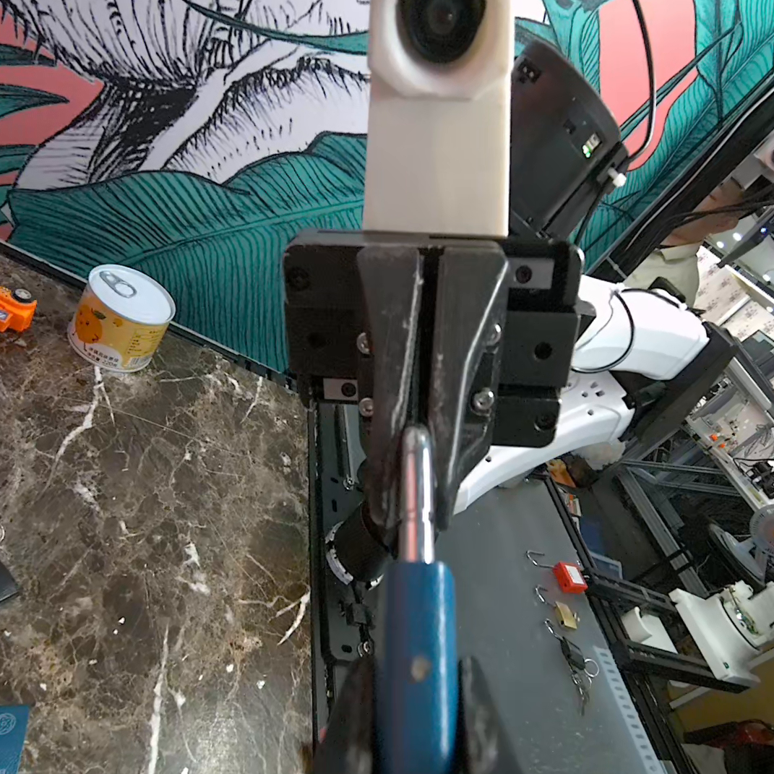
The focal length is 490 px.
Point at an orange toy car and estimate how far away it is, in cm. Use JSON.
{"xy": [8, 306], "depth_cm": 41.2}
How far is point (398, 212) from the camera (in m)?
0.165
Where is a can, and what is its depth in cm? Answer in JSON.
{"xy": [123, 316], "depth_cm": 43.7}
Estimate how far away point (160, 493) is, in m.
0.419
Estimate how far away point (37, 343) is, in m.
0.434
